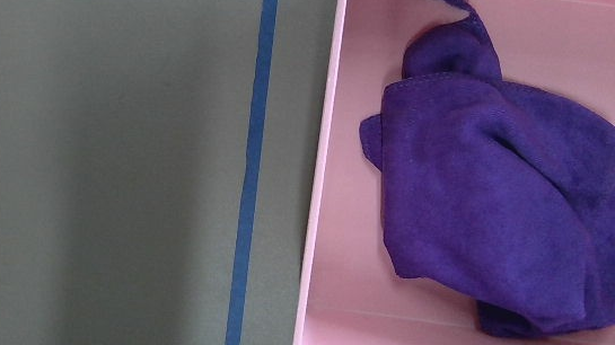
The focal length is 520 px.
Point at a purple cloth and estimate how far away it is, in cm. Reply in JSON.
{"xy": [498, 167], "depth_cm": 31.2}
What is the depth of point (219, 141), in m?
0.355
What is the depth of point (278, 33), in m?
0.351
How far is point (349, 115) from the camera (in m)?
0.350
